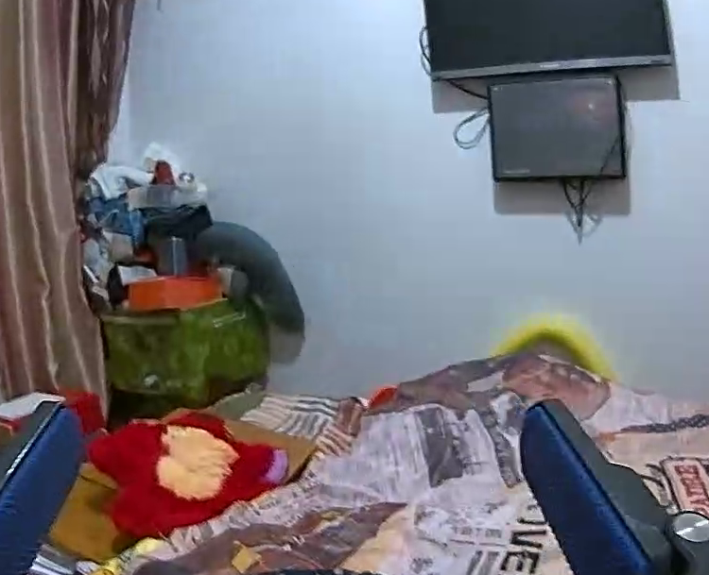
Give me the depth of pixel [328, 224]. Reply in plain English.
I'd estimate 1.97 meters.
distance from camera to pixel [242, 159]? Reply in plain English.
Approximately 2.07 meters.
Which of the two, pixel [505, 294] or pixel [666, 500], is further from the camera? Reply in plain English.
Farther: pixel [505, 294]
Need depth of pixel [523, 344] from the camera. Reply in plain English.
Pixel [523, 344] sits about 1.75 meters away.
Can you tell how far pixel [41, 316] is from the camera? Reply in plain English.
Approximately 1.76 meters.
From pixel [242, 159], how far is pixel [328, 224]? Reply in plain English.
Estimated: 0.42 meters.
